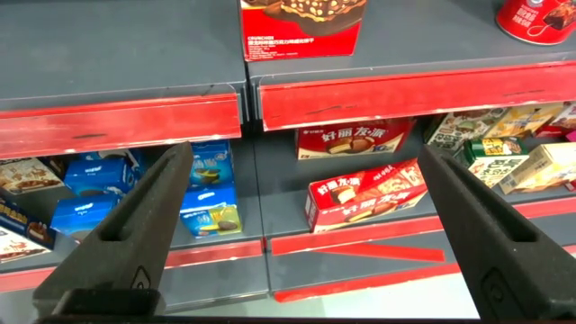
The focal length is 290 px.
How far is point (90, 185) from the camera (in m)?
0.502
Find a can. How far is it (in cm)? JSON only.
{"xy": [536, 21], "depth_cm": 25.9}
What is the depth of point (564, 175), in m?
0.597
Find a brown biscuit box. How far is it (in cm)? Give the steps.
Location: (292, 28)
Opposite edges: (243, 30), (359, 30)
Span in the image = 359 - 243 = 116 px
Physical span ≈ 9.9 cm
Depth = focal length × physical span / span in the image = 290 × 9.9 / 116 = 24.8 cm
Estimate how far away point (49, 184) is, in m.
0.582
